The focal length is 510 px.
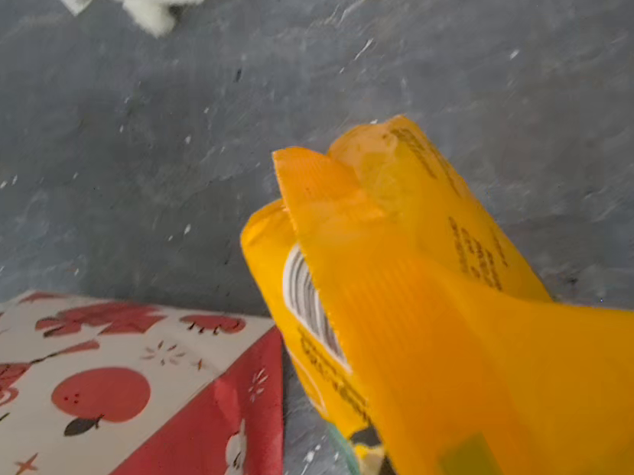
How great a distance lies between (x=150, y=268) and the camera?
0.451m

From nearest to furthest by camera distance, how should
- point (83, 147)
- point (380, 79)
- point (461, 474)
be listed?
point (461, 474)
point (380, 79)
point (83, 147)

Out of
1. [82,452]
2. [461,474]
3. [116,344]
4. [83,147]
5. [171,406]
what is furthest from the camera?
[83,147]

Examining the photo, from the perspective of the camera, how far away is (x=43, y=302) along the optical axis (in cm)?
40.1

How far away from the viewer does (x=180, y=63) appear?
458mm

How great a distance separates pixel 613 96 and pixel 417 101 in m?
0.133

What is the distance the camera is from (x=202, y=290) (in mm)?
426

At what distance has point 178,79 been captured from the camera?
458mm

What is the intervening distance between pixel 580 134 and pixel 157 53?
361 millimetres

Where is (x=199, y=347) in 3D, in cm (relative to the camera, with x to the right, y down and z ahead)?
(-6.1, 5.5, 32.0)

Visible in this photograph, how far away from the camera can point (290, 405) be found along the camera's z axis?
382 millimetres

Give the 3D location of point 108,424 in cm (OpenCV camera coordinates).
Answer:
(-8.7, 7.5, 26.8)

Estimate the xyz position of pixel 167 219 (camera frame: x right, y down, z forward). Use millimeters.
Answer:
(-113, -17, 448)

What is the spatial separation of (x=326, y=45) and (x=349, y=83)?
38mm

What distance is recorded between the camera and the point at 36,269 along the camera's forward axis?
51.1cm

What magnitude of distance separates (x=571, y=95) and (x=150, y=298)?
1.138 ft

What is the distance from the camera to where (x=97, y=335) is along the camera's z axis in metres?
0.334

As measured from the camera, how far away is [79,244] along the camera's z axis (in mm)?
490

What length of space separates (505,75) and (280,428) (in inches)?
10.53

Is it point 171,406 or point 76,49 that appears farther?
point 76,49

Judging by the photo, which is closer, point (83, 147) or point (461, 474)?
point (461, 474)

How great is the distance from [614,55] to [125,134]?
0.399 metres

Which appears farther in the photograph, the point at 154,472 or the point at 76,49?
the point at 76,49
